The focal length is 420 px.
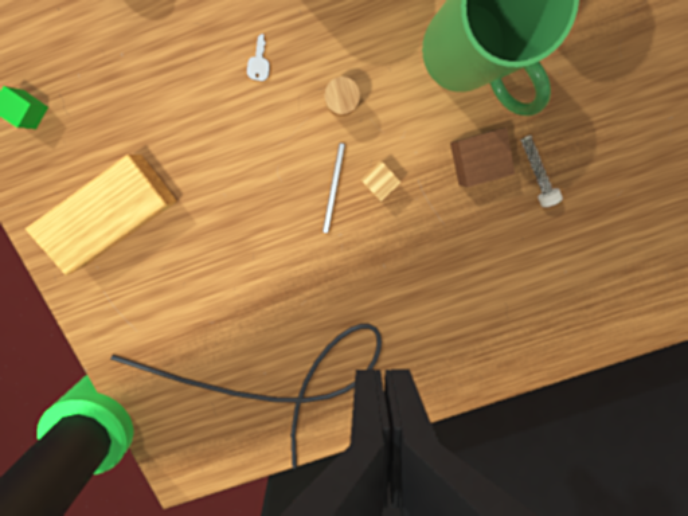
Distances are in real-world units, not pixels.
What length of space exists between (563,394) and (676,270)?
411 millimetres

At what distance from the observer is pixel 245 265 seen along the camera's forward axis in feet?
1.352

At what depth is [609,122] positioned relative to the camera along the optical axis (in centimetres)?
38.9

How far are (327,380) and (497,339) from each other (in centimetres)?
18.6

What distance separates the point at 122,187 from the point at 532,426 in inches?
28.15

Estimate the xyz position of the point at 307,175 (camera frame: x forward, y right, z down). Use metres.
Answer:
(0.393, -0.035, -0.078)

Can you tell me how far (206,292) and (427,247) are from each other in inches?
8.90

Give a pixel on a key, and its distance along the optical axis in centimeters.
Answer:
(258,62), 36.5 centimeters

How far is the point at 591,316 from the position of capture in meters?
0.436

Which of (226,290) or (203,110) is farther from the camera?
(226,290)

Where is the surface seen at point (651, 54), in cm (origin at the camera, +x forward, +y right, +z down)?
(37.5, 27.7, -18.4)

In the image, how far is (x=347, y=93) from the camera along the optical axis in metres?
0.347

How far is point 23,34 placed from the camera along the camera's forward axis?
35.7cm

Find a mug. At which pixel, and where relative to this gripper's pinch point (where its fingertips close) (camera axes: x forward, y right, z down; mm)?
(500, 38), offset (249, 127, -234)

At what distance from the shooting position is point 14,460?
1.419 metres

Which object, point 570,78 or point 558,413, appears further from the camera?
point 558,413

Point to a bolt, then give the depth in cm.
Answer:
(540, 175), 38.6 cm

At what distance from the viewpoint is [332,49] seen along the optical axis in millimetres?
367

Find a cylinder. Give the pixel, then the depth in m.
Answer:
[341,96], 0.347 m

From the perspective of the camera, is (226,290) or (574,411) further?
(574,411)

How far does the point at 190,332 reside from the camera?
0.428 m

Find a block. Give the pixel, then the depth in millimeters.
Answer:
[380,180], 372 millimeters
